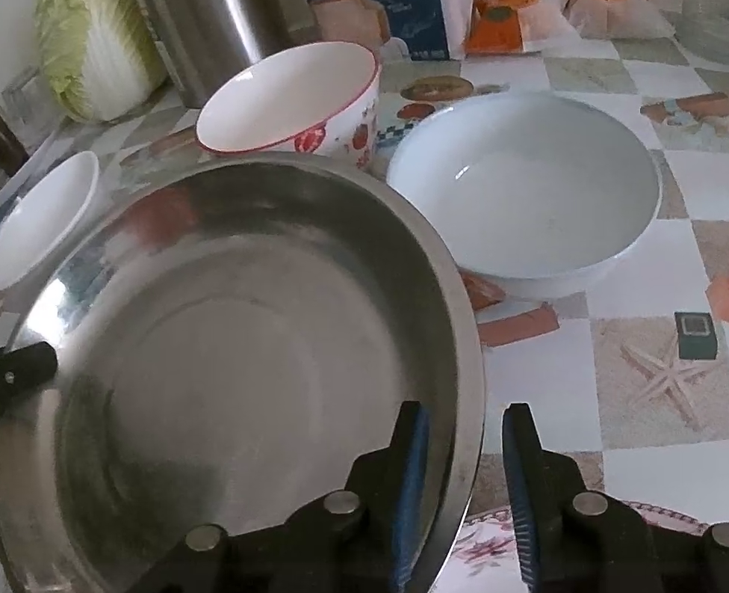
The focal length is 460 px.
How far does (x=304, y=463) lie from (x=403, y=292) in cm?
7.3

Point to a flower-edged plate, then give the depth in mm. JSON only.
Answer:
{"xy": [489, 553], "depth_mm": 132}

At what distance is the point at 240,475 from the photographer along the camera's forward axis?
0.16 metres

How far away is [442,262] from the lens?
15.0 centimetres

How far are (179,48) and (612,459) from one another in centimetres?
44.0

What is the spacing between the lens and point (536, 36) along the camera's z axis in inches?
11.72

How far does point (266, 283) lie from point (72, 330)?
11.7 cm

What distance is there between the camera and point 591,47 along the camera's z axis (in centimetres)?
31.1

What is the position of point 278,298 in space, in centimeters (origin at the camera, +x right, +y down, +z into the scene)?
(-3.8, 0.1, 20.1)

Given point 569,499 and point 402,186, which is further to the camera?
point 402,186

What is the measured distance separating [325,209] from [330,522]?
14.4cm

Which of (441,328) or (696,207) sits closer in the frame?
(441,328)

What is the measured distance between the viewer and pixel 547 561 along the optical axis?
0.06m

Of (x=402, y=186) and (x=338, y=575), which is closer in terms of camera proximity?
(x=338, y=575)

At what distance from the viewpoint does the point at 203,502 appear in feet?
0.52

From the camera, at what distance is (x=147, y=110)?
1.438ft

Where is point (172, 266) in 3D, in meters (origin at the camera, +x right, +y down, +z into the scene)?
(-0.101, -0.015, 0.225)

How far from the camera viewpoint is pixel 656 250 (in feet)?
0.64

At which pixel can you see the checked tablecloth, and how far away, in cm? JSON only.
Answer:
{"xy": [713, 254], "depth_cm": 18.2}
